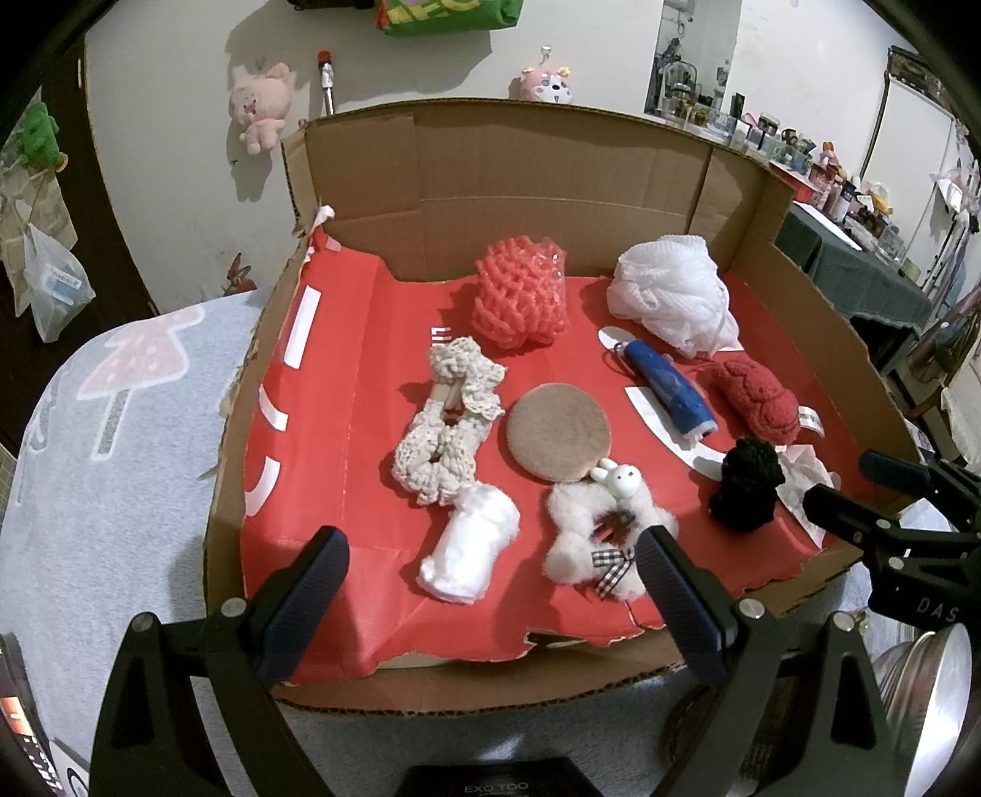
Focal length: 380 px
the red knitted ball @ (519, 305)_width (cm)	5
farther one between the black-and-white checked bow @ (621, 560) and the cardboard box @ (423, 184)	cardboard box
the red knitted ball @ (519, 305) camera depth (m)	0.19
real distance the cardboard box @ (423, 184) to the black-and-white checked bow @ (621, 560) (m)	0.24
